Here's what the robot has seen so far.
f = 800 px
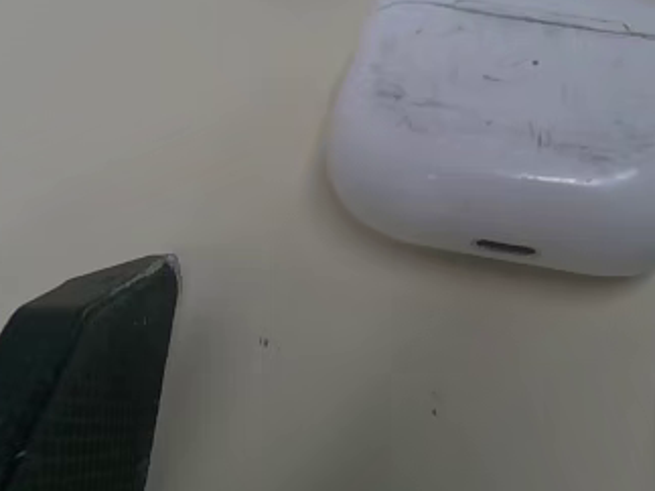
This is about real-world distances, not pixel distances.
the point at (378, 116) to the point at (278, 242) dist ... 1 inch
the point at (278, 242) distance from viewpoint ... 5 inches
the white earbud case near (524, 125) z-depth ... 4 inches
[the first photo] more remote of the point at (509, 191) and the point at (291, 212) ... the point at (291, 212)
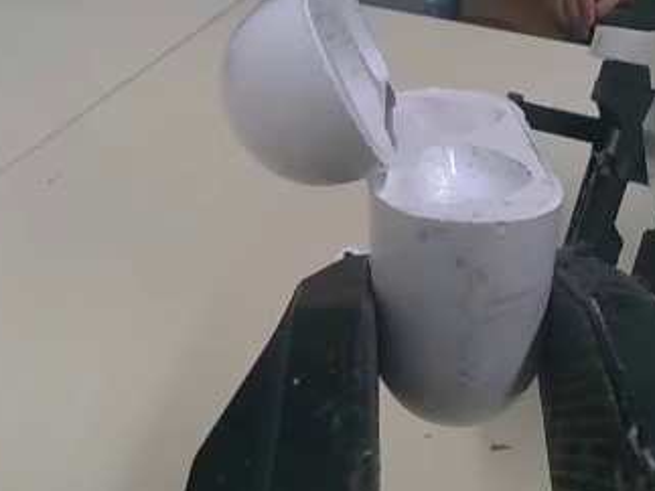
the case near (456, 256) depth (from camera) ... 3 inches
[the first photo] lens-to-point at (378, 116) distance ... 4 inches
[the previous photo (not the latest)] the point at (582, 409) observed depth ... 4 inches
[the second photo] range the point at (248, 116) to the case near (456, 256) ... 1 inch
